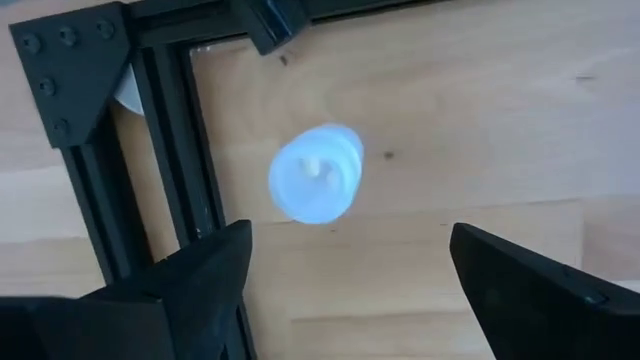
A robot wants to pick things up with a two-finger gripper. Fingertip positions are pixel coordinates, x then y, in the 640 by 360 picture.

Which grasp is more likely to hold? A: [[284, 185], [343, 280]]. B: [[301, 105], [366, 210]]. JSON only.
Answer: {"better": "B", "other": "finger_hits_object"}

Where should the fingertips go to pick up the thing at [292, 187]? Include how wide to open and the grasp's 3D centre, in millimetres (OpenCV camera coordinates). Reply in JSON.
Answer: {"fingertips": [[272, 130], [372, 203]], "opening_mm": 54, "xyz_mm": [0, -7, 141]}

